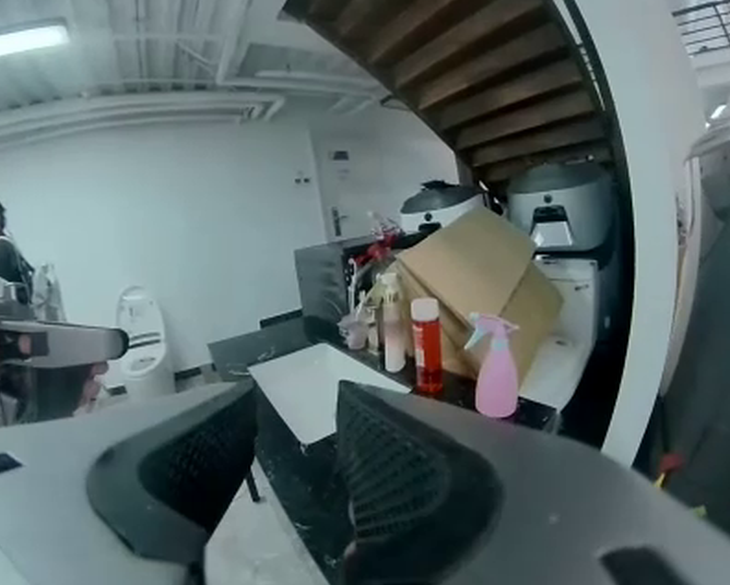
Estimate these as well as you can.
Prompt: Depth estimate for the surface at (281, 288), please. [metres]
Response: 2.877m.

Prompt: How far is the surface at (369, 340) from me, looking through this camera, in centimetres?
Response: 88.8cm.

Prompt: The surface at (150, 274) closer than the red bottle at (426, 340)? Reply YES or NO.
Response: NO.

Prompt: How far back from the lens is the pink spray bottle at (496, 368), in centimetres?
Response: 54.7cm.

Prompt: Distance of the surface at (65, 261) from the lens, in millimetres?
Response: 1486mm.

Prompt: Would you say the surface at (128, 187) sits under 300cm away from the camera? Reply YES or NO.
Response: YES.

